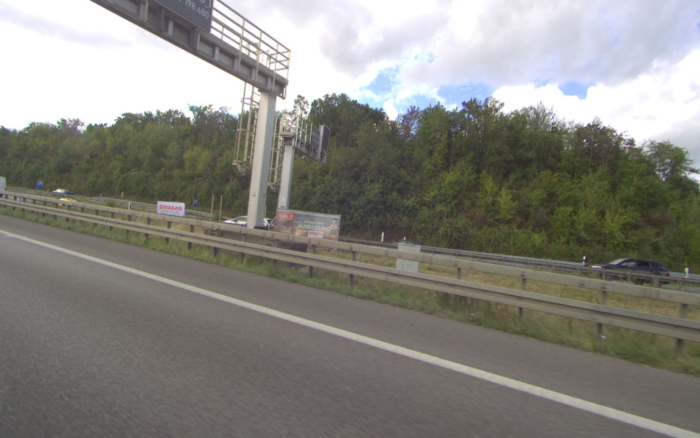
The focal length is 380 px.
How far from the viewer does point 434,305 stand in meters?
8.06

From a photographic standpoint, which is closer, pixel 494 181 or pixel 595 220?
pixel 595 220

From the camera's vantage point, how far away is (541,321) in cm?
802

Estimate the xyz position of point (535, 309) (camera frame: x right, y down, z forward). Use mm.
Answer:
(3467, 1627, 7077)

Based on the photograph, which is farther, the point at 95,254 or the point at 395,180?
the point at 395,180

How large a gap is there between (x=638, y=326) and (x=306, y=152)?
66.9 feet

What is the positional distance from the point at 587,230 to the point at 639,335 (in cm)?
5437

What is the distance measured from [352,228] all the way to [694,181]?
65.0m

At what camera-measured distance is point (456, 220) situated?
175ft

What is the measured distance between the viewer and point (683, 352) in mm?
6159

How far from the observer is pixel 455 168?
57.3 meters

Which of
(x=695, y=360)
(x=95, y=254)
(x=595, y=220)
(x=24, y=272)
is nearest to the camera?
(x=695, y=360)

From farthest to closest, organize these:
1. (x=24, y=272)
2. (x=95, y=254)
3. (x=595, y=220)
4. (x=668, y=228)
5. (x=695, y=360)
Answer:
1. (x=668, y=228)
2. (x=595, y=220)
3. (x=95, y=254)
4. (x=24, y=272)
5. (x=695, y=360)

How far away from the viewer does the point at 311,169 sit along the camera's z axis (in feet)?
224

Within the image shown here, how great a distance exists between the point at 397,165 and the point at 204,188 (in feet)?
116

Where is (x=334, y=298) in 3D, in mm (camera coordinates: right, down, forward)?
(-341, 1661, 8259)

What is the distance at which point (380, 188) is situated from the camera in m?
57.2

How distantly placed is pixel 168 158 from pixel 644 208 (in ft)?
289

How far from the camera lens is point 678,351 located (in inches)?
252

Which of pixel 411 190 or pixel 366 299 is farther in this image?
pixel 411 190

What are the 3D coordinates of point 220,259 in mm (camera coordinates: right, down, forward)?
(-4036, 1216, 11853)

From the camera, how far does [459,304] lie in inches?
315

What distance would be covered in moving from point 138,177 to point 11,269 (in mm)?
77950
